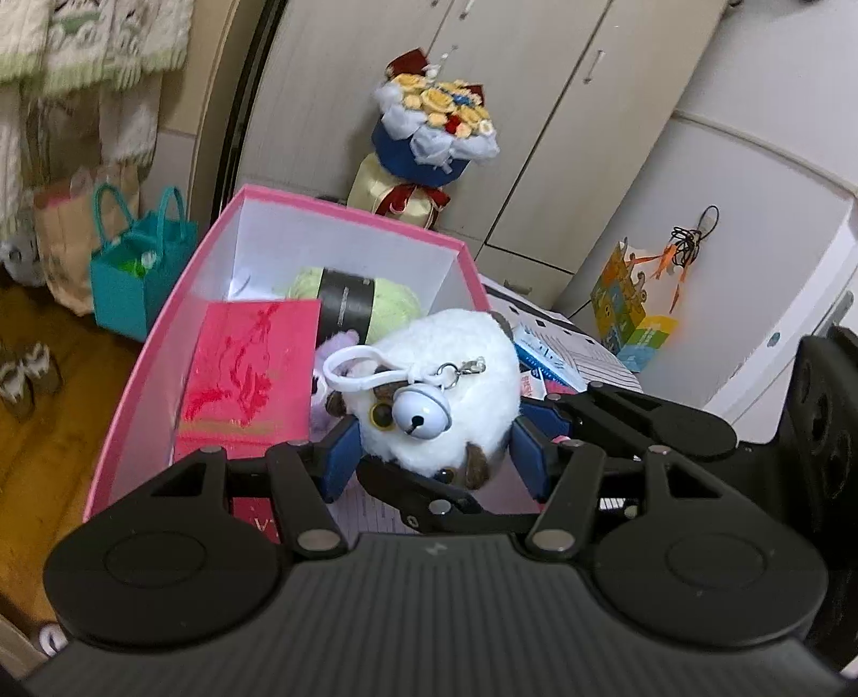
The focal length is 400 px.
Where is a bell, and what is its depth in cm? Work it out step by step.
Position in the image: (420, 411)
Endpoints: (393, 415), (450, 408)
Size in pixels = √((450 - 393)² + (415 - 408)²) = 57 px
Physical size ≈ 2.0 cm
Distance = focal length · physical size / size in pixels = 400 · 2.0 / 57 = 14.0 cm
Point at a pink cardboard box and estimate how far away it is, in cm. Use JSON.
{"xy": [160, 343], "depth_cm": 16.5}
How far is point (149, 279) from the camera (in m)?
0.699
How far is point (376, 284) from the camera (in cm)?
31.8
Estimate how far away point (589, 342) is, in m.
0.624
